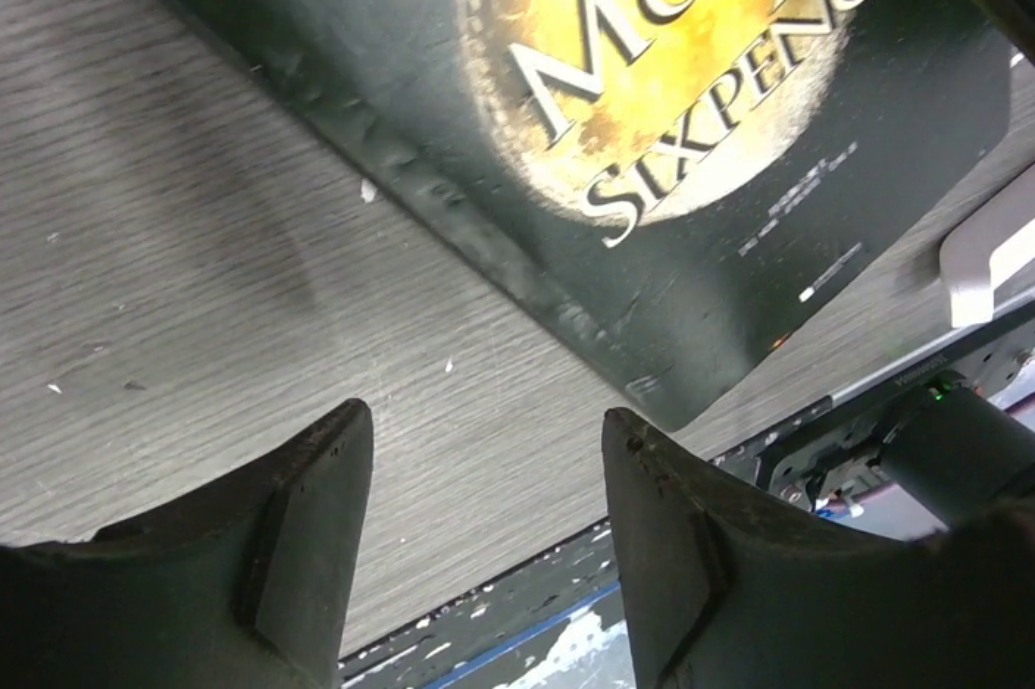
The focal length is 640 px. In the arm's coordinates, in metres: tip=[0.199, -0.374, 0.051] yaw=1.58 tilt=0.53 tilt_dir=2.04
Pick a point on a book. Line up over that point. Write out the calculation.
Book: at (697, 160)
Where the gripper would land: (427, 337)
Gap right in the picture ≈ 0.066 m
Gap up in the picture ≈ 0.045 m
Picture right, in the arm's axes = (cos(yaw), sin(yaw)) = (cos(1.58), sin(1.58)) = (-0.009, 1.000)
Picture up, in the arm's axes = (-sin(yaw), cos(yaw)) = (-1.000, -0.009)
Move = gap right * picture right + gap up * picture up = 0.066 * (-0.009, 1.000) + 0.045 * (-1.000, -0.009) = (-0.046, 0.066) m
Goal = tip + move = (0.199, -0.374) + (-0.046, 0.066) = (0.153, -0.308) m
Length of the move = sqrt((-0.046)^2 + 0.066^2) = 0.080 m
Lined up before moving (within 0.02 m)? 0.080 >= 0.02, so no
